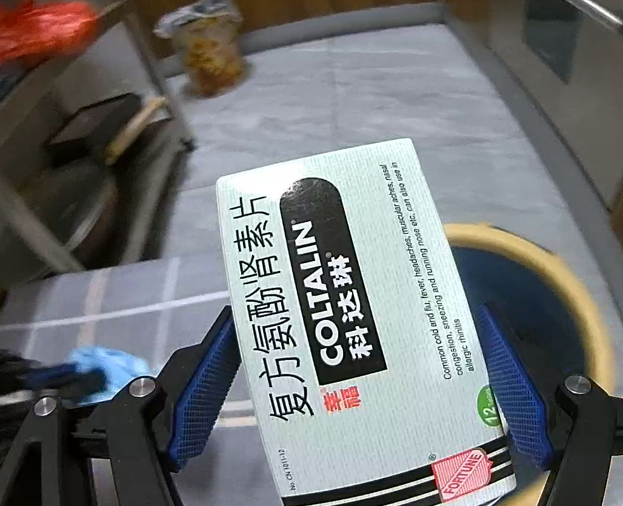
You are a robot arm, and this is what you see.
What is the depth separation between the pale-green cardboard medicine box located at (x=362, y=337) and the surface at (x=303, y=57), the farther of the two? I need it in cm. 107.1
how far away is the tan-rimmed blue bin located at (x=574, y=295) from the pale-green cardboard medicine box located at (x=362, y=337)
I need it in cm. 24.5
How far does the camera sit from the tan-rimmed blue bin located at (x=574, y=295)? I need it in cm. 24.7
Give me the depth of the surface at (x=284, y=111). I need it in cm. 98.2
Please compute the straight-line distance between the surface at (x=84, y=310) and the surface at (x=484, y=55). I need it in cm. 107.5
